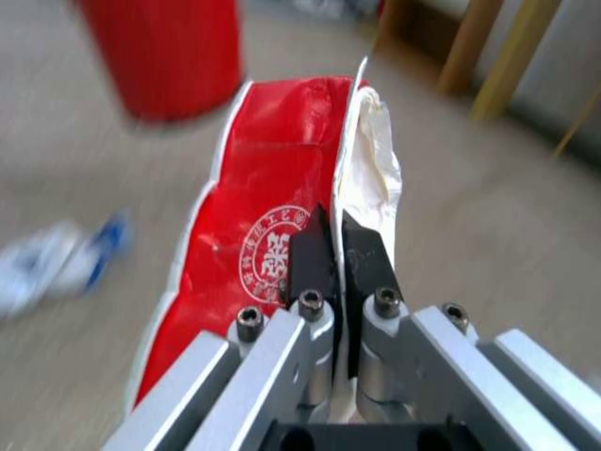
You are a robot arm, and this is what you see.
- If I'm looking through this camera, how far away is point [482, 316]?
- 56.4 cm
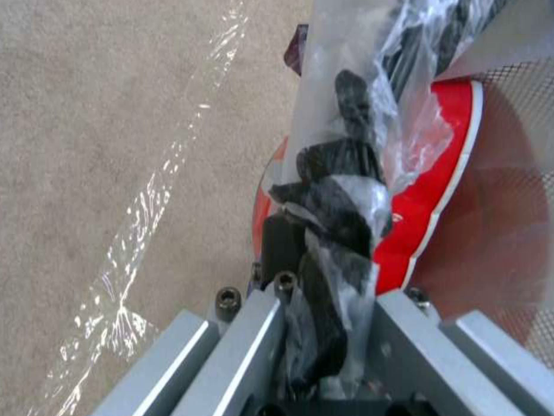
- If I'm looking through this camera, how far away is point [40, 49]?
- 38.7 cm
